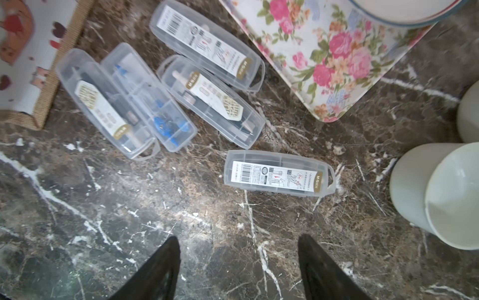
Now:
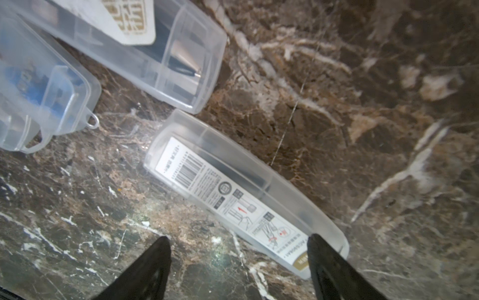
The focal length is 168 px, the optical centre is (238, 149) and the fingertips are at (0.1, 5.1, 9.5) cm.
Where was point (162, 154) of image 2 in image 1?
[231, 170]
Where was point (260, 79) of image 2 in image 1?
[274, 138]
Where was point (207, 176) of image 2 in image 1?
[255, 170]
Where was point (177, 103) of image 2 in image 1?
[240, 144]
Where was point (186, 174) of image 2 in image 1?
[246, 174]
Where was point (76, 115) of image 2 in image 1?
[182, 143]
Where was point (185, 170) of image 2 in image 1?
[245, 173]
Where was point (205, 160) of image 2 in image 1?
[251, 162]
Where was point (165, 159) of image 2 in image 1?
[234, 172]
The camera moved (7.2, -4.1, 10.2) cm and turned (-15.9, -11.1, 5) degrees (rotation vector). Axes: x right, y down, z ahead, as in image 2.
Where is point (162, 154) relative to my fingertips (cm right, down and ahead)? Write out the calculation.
In image 1: (231, 170)
Lens distortion: small
Without the rotation = (231, 170) rotated by (15.9, 11.1, -5) degrees = (264, 122)
Parallax in x = 264 - 162 = 102 px
Pixels from centre = 264 - 238 = 26 px
Depth = (focal length * move right - pixels from centre * move ahead) / parallax = (168 * 7.2 - 26 * 10.2) / 102 = (1209.6 - 265.2) / 102 = 944.4 / 102 = 9.3 cm
Right of the camera = (x - centre x) * depth / focal length = (162 - 238) * 9.3 / 168 = -4.2 cm
Down from the camera = (y - centre y) * depth / focal length = (154 - 149) * 9.3 / 168 = 0.3 cm
From the fingertips = (right, down, depth) - fingertips = (-4.2, 0.3, 9.3) - (0.1, 5.1, 9.5) = (-4.3, -4.8, -0.2) cm
Between the fingers? no
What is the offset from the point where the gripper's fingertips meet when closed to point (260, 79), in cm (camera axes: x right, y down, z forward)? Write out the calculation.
In image 1: (274, 138)
Lens distortion: small
Without the rotation = (274, 138) rotated by (15.9, 11.1, -5) degrees = (310, 81)
Parallax in x = 310 - 260 = 50 px
Pixels from centre = 310 - 238 = 72 px
Depth = (focal length * move right - pixels from centre * move ahead) / parallax = (168 * 7.2 - 72 * 10.2) / 50 = (1209.6 - 734.4) / 50 = 475.2 / 50 = 9.5 cm
Right of the camera: about 1.2 cm
Down from the camera: about -3.7 cm
From the fingertips = (right, down, depth) - fingertips = (1.2, -3.7, 9.5) - (0.1, 5.1, 9.5) = (1.1, -8.8, 0.0) cm
Between the fingers? no
